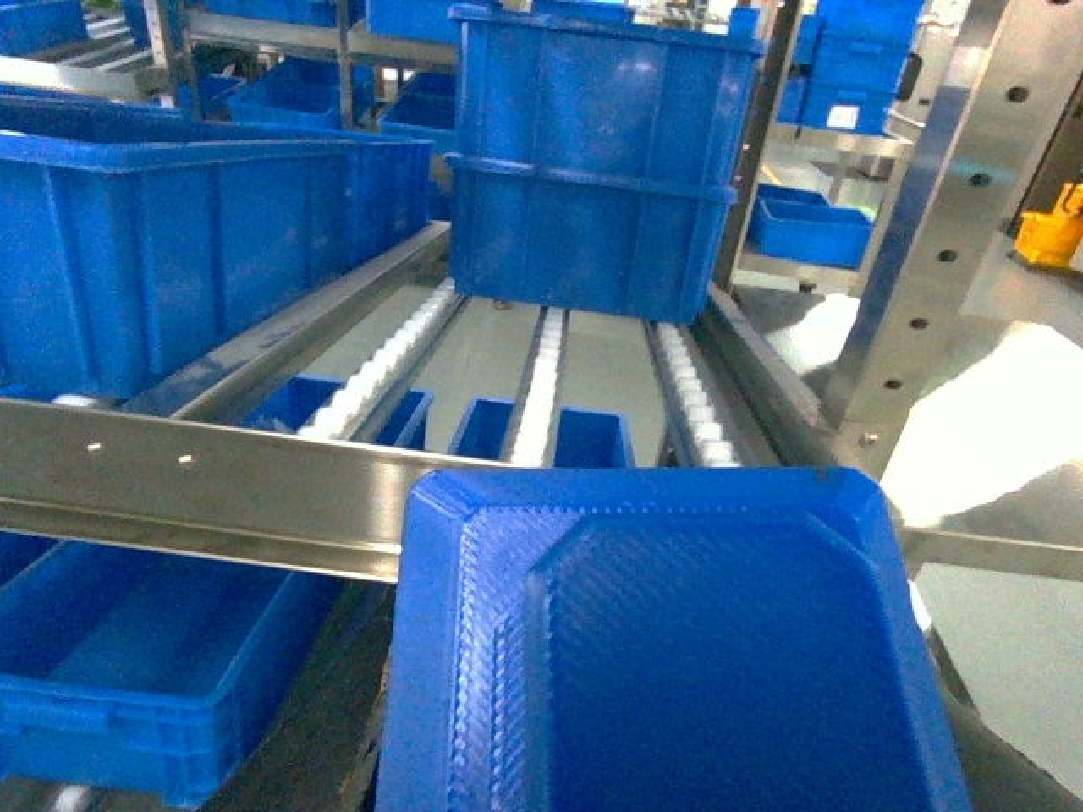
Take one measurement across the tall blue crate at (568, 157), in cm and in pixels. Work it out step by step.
Physical size ≈ 32.5 cm
Edges: (453, 140), (731, 183)
Size in pixels = √((731 - 453)² + (183 - 140)²) = 281 px
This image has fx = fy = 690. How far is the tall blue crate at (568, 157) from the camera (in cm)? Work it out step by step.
Depth = focal length × physical size / size in pixels = 690 × 32.5 / 281 = 79.8 cm
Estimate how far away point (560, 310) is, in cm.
87.1
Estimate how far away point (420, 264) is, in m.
1.02
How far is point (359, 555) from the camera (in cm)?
44.6
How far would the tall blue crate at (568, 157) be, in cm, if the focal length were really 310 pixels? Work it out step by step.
Depth = focal length × physical size / size in pixels = 310 × 32.5 / 281 = 35.9 cm
